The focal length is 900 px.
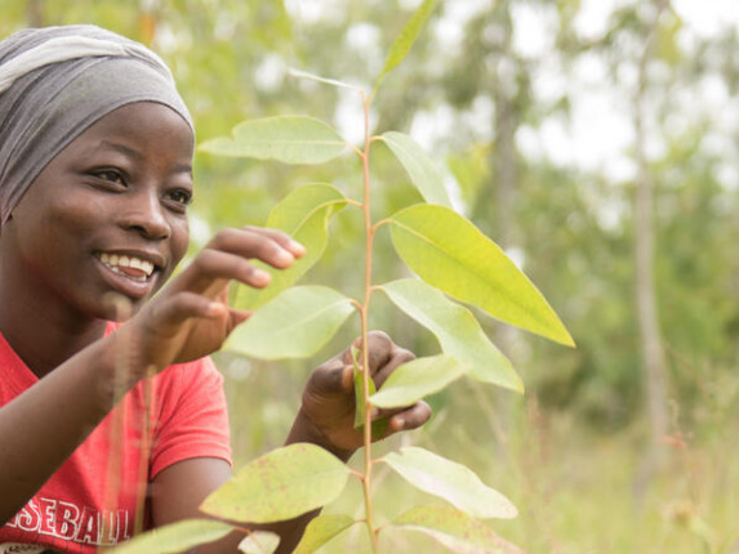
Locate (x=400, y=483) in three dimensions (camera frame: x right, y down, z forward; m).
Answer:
(0.20, 1.31, 5.69)

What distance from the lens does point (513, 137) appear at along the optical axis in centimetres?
619

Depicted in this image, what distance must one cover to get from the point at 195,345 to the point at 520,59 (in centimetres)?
534

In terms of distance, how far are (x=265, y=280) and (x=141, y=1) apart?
10.2ft

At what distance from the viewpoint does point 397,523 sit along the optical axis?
3.40 feet

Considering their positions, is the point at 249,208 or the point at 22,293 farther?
the point at 249,208

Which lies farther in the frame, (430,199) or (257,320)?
(430,199)

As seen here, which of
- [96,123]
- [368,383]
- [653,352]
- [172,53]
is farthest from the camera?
[653,352]

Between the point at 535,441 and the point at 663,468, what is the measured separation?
3.04 m

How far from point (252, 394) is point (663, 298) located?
5.83m

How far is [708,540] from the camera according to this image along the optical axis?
6.00 feet

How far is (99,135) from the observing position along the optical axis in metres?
1.35

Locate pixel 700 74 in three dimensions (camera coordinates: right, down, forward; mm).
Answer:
(5624, -3447, 15345)

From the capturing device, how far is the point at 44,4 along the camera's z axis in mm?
3565

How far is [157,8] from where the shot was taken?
375 cm

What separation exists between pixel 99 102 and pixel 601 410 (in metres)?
9.81

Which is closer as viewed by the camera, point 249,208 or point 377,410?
point 377,410

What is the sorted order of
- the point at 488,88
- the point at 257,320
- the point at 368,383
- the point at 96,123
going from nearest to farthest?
the point at 257,320, the point at 368,383, the point at 96,123, the point at 488,88

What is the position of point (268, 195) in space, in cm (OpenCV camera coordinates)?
(-50, -41, 450)

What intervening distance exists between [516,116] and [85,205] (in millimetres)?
5137

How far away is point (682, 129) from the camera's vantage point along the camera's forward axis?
16.0m

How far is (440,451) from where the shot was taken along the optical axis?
3.26 meters

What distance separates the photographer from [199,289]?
0.93 m
